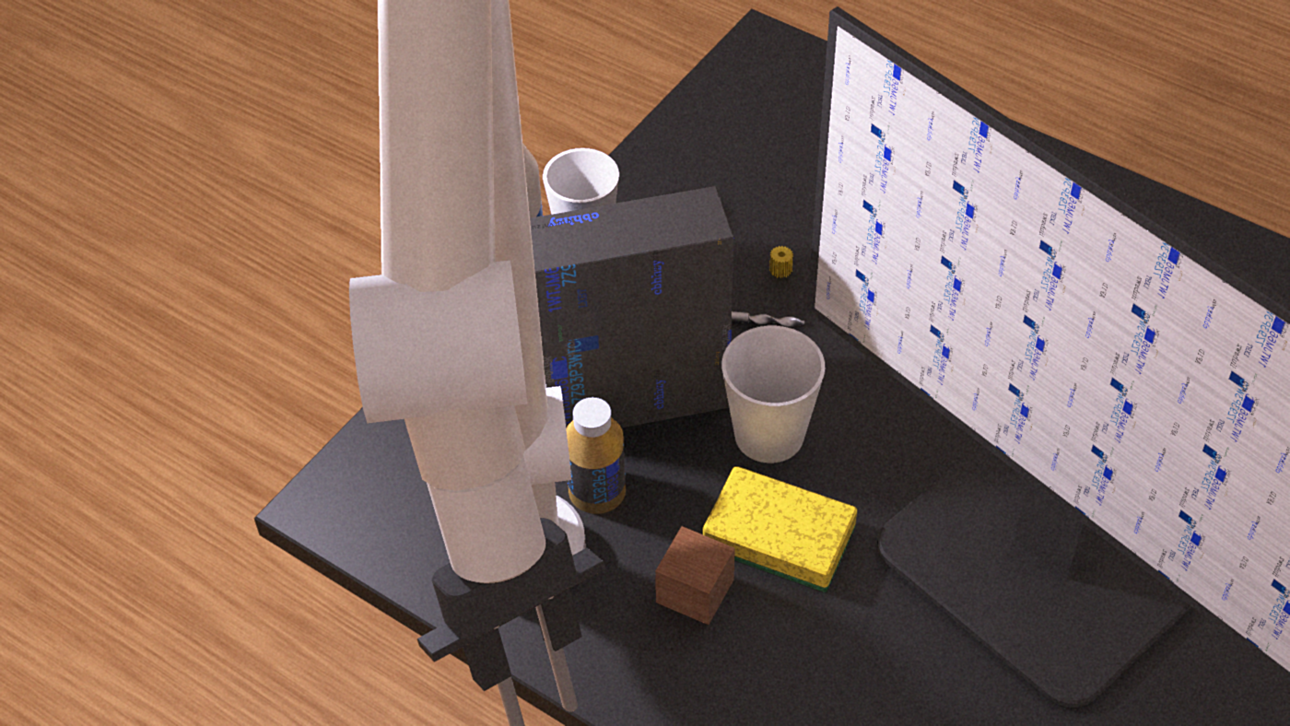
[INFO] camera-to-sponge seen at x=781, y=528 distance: 150 cm
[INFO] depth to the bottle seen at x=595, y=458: 149 cm
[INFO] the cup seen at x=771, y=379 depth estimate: 159 cm
